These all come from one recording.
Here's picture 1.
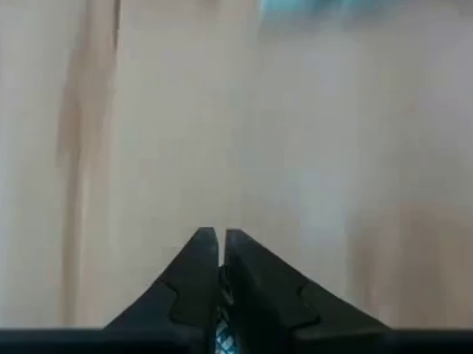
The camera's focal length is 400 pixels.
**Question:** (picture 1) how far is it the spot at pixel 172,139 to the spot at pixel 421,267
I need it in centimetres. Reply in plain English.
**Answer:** In the real scene, the spot at pixel 172,139 and the spot at pixel 421,267 are separated by 9.4 cm, point to point.

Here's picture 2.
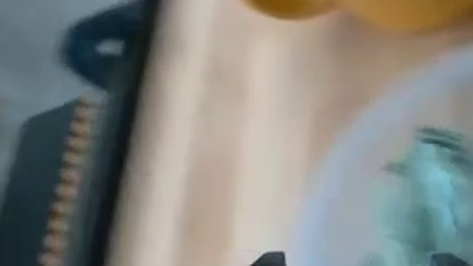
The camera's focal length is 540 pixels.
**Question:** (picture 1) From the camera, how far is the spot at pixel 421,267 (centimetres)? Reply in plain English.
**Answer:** The spot at pixel 421,267 appears at a camera distance of 13.6 cm.

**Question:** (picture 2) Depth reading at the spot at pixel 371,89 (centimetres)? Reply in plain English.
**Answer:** The distance between the lens and the spot at pixel 371,89 is 26.0 cm.

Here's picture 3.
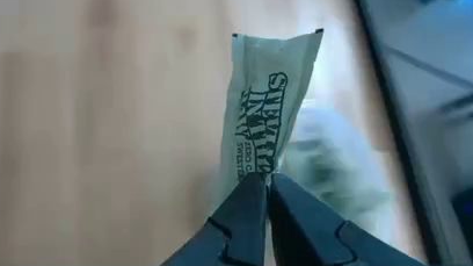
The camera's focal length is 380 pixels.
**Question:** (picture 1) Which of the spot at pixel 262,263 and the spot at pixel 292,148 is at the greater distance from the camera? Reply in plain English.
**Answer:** Between the spot at pixel 262,263 and the spot at pixel 292,148, the more distant from the lens is the spot at pixel 292,148.

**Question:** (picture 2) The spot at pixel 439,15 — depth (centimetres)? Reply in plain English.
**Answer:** The distance between the camera and the spot at pixel 439,15 comes out to 23.9 cm.

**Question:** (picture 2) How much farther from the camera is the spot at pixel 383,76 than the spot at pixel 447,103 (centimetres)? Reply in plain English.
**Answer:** The depth of the spot at pixel 383,76 exceeds that of the spot at pixel 447,103 by 12.2 cm.

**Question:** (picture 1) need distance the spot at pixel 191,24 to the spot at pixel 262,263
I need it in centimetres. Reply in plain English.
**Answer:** The real-world distance between the spot at pixel 191,24 and the spot at pixel 262,263 is approximately 10.9 cm.

